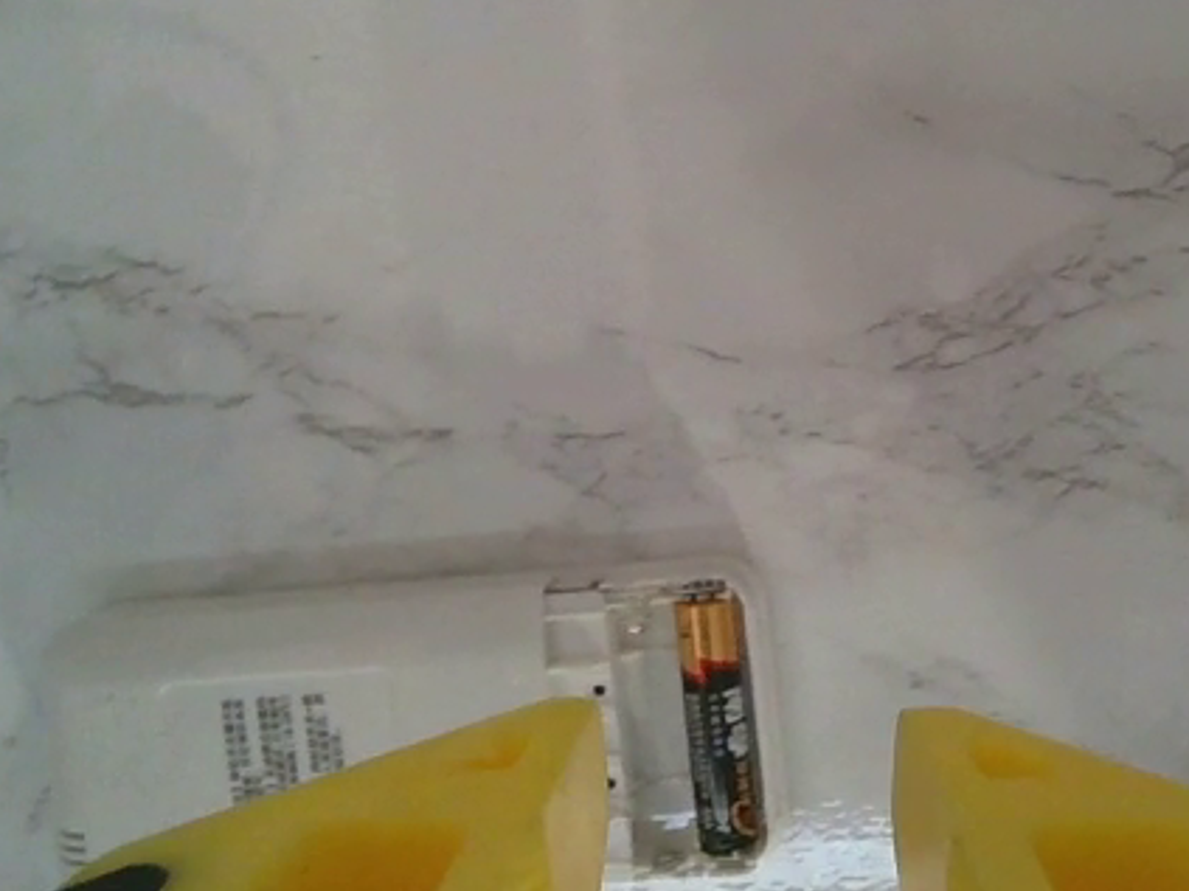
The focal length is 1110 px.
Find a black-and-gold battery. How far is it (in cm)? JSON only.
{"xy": [709, 619], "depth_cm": 18.4}
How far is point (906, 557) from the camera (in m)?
0.193
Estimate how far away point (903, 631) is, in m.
0.193
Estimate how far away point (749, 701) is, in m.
0.186
